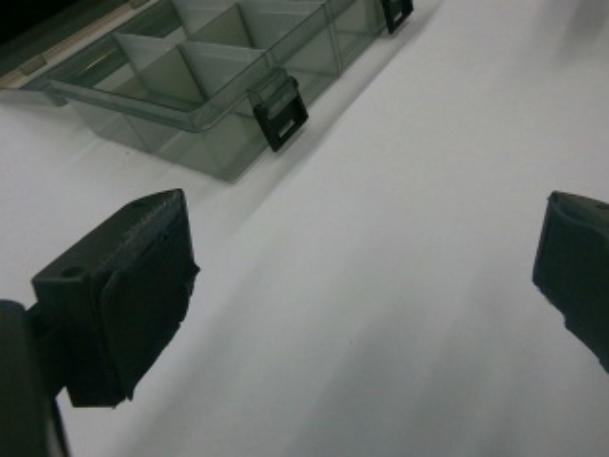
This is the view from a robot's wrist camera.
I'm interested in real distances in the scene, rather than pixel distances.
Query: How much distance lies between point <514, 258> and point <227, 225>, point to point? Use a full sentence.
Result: The real-world distance between point <514, 258> and point <227, 225> is approximately 11.7 cm.
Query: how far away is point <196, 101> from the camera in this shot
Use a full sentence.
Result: The distance from the camera to point <196, 101> comes out to 24.5 cm.
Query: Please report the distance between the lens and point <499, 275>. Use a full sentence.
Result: The camera is separated from point <499, 275> by 13.4 cm.
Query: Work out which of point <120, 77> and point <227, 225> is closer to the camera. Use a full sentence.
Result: Of point <120, 77> and point <227, 225>, the one in front from the camera's view is point <227, 225>.
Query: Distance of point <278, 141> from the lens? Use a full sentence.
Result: Point <278, 141> appears at a camera distance of 20.2 cm.
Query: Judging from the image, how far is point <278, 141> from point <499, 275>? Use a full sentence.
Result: Point <499, 275> lies at a distance from point <278, 141> of about 11.8 cm.
